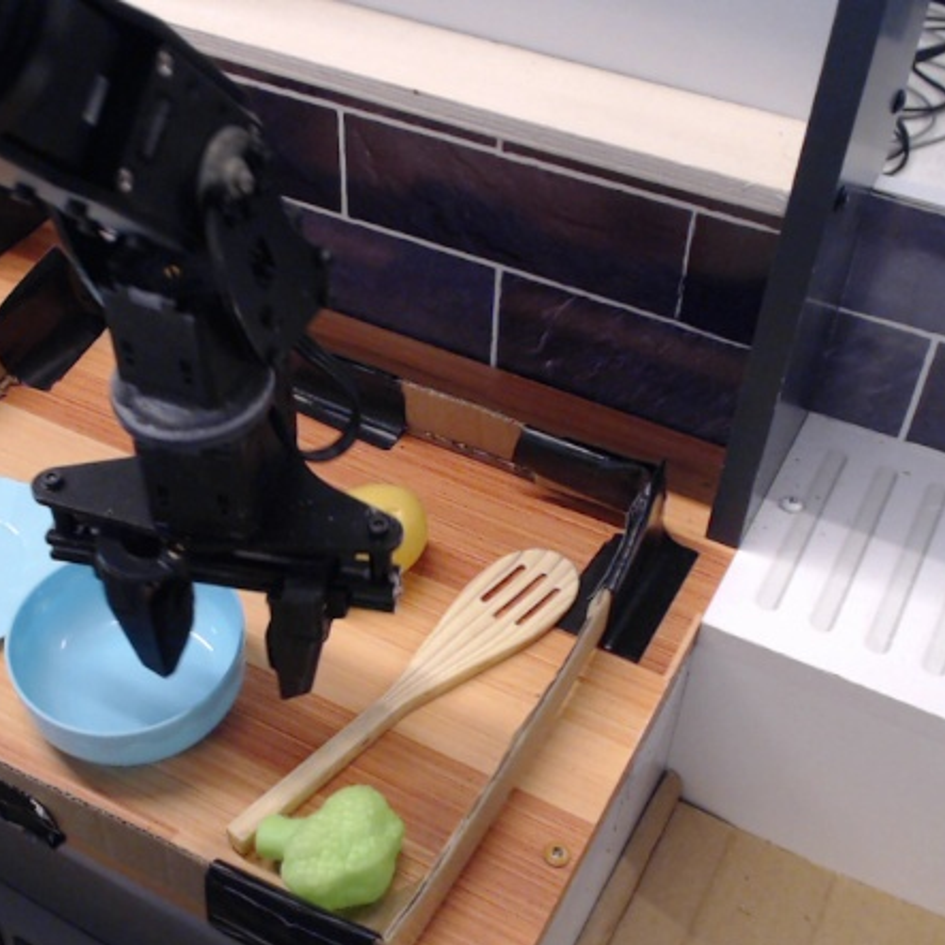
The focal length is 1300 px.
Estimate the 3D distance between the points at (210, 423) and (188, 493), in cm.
3.0
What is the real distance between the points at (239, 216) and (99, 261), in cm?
4.8
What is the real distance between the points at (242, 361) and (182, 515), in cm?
5.2
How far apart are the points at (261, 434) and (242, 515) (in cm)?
2.1
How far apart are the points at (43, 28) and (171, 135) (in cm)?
5.3
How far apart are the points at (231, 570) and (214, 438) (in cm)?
6.5
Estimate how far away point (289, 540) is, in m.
0.337
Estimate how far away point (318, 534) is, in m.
0.338
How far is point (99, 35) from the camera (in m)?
0.217
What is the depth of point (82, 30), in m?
0.213
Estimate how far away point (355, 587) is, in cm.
35.0
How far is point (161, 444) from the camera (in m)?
0.302
